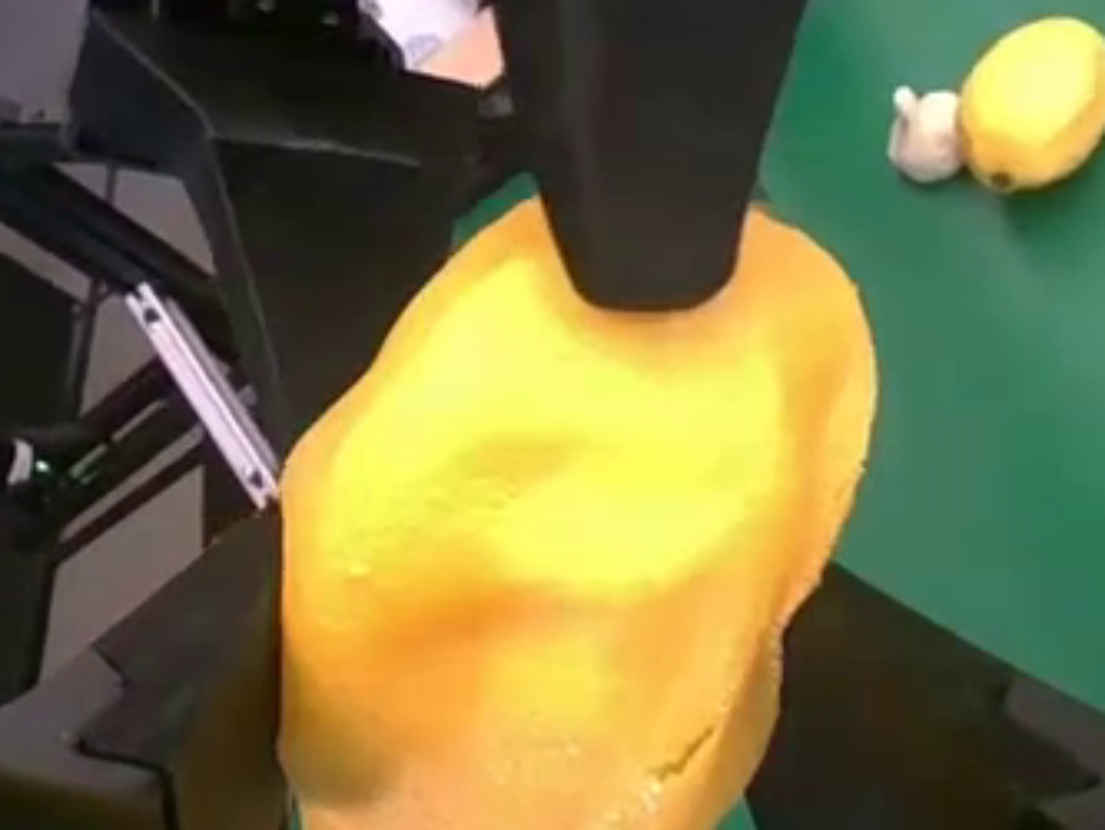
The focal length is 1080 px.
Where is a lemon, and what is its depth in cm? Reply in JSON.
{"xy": [1040, 87], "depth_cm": 37.3}
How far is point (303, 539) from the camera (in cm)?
8.6
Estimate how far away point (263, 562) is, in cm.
9.2
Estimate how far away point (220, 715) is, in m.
0.07
